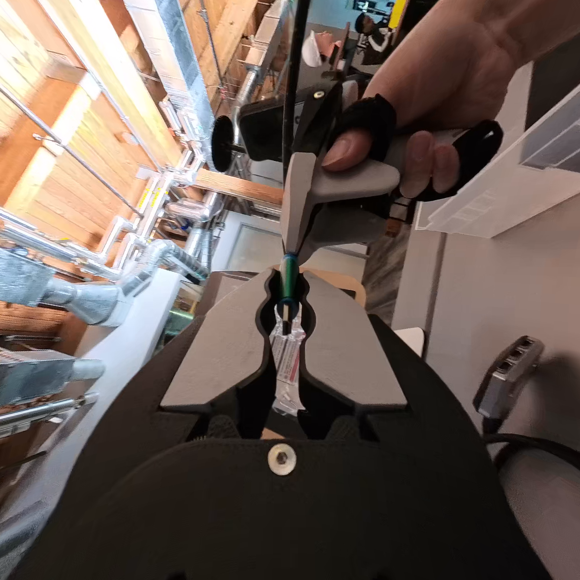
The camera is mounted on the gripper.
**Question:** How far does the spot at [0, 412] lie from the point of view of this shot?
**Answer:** 185.3 centimetres from the camera.

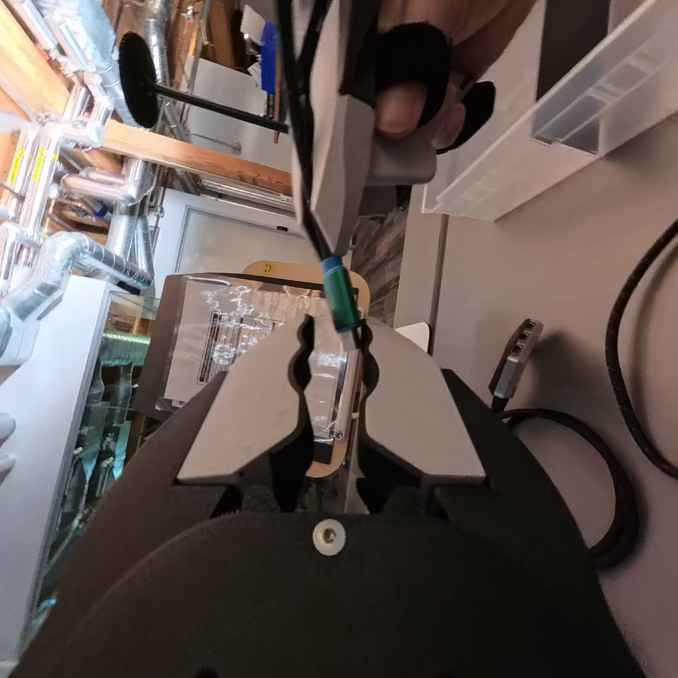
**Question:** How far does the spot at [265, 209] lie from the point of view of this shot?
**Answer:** 464.5 centimetres from the camera.

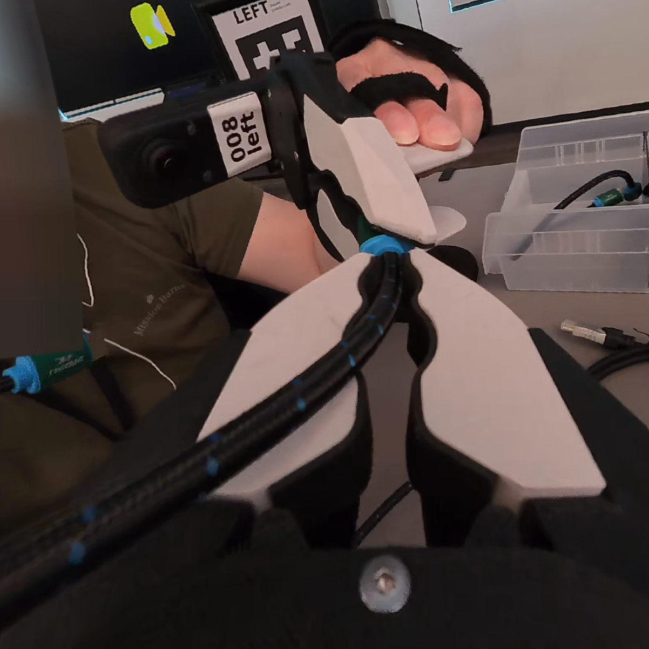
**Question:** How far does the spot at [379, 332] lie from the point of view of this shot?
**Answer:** 9.7 centimetres from the camera.

